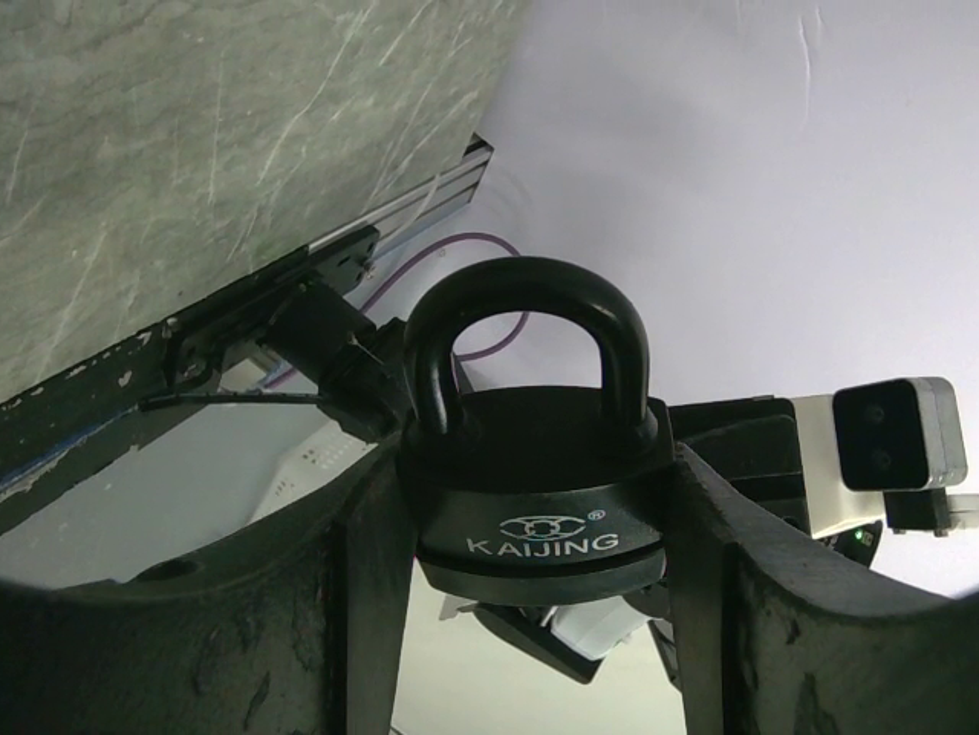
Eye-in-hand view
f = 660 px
Can you estimate how wide the black KAIJING padlock actually is?
About 50 millimetres, judging by the image.
